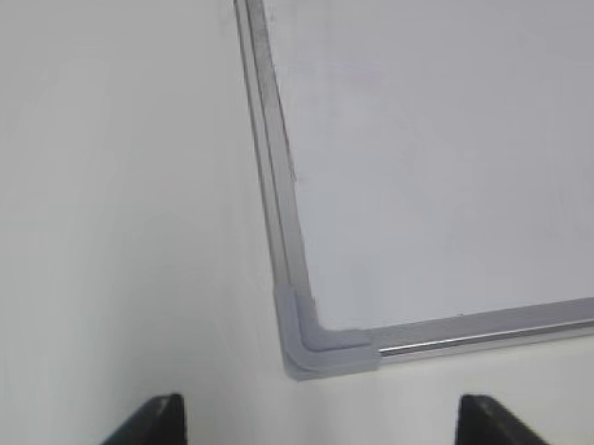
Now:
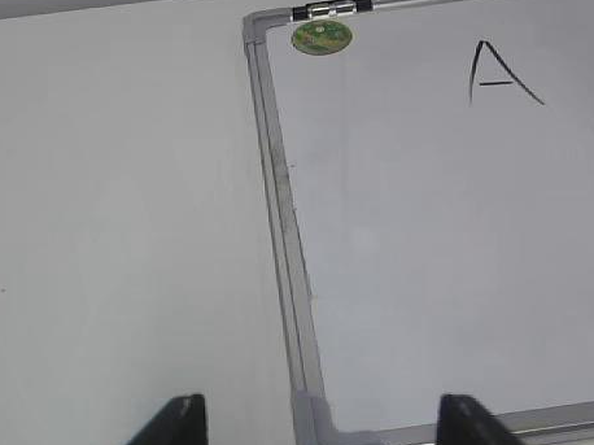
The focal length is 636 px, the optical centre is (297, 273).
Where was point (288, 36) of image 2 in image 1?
out of view
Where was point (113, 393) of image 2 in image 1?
[80, 287]
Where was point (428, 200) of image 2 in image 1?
[427, 63]
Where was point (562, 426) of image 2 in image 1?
[558, 322]
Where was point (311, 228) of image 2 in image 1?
[295, 97]
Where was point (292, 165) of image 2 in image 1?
[271, 16]
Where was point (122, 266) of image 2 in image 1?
[79, 140]
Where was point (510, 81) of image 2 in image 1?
out of view
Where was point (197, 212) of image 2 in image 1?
[162, 74]
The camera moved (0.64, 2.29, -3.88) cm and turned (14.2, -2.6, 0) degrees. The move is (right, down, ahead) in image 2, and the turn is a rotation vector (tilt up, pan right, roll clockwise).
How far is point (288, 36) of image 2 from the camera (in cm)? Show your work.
In image 1: out of view, so can't triangulate
Estimated depth ≈ 59.8 cm
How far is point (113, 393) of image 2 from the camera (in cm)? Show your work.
In image 1: (80, 287)
Lens distortion: small
Corrected for the turn = (80, 287) rotated by (-14.2, 2.6, 0) degrees = (105, 448)
Shift in y = 448 − 393 = 55 px
Pixels from centre = 448 − 273 = 175 px
Depth = (focal length × move down − pixels from centre × move ahead) ÷ shift = (636 × 2.29 − 175 × (-3.88)) ÷ 55 = (1456.44 − (-679)) ÷ 55 = 2135.44 ÷ 55 = 38.8 cm
